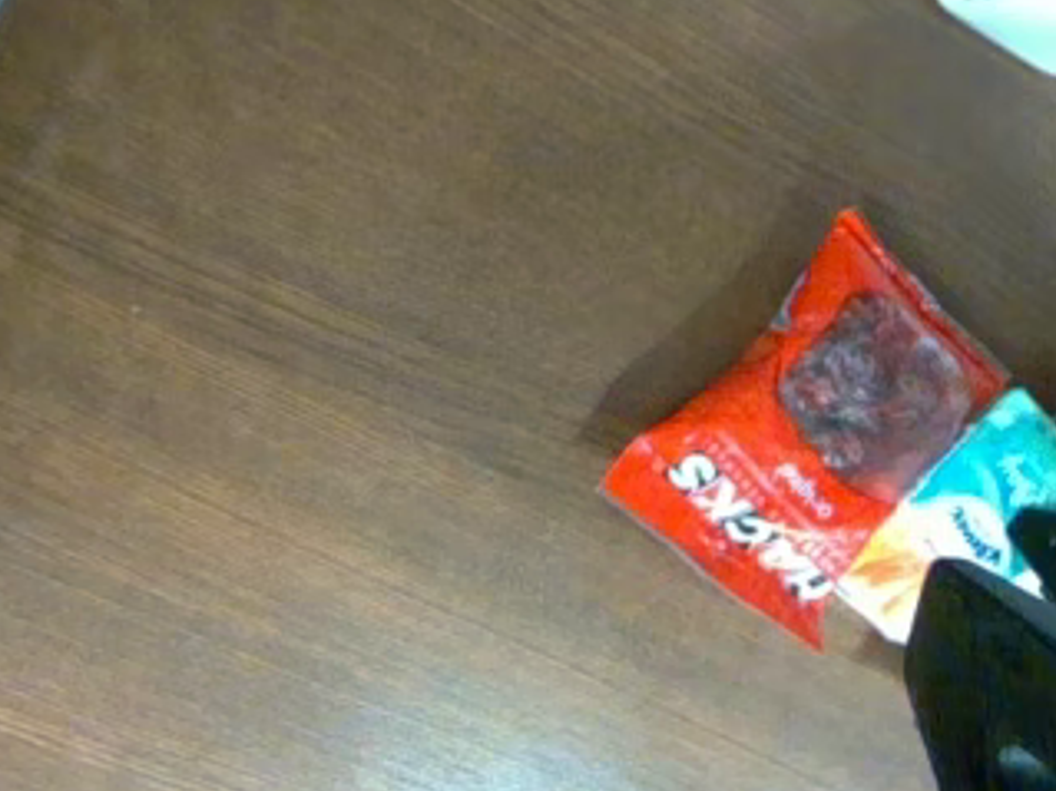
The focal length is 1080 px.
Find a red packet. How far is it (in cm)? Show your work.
Position in the image: (766, 478)
Edge pixels: (705, 570), (926, 293)
Apparent size = √((926 − 705)² + (570 − 293)²) = 354 px
Real size ≈ 15.6 cm
Depth = focal length × real size ÷ apparent size = 1080 × 15.6 ÷ 354 = 47.6 cm
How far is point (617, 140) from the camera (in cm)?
47.6
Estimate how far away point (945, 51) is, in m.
0.511
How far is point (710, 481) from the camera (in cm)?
44.6
